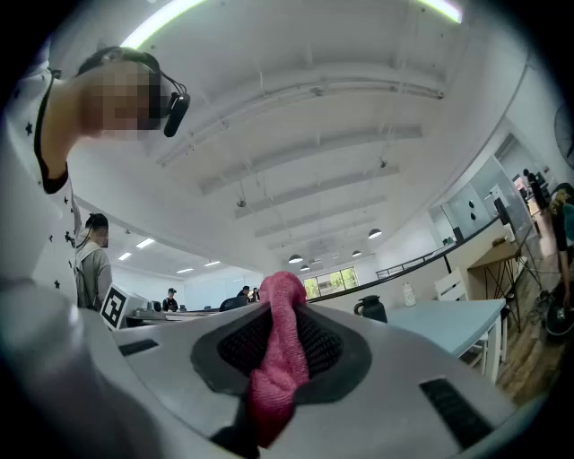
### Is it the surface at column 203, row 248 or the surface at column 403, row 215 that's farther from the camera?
The surface at column 403, row 215

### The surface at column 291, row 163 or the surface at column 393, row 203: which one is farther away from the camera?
The surface at column 393, row 203

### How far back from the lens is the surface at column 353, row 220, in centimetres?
568 centimetres

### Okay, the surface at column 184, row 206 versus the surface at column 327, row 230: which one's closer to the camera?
The surface at column 184, row 206

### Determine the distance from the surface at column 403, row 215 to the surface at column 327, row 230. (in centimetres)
315 centimetres

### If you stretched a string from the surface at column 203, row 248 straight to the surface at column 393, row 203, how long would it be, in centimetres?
647 centimetres

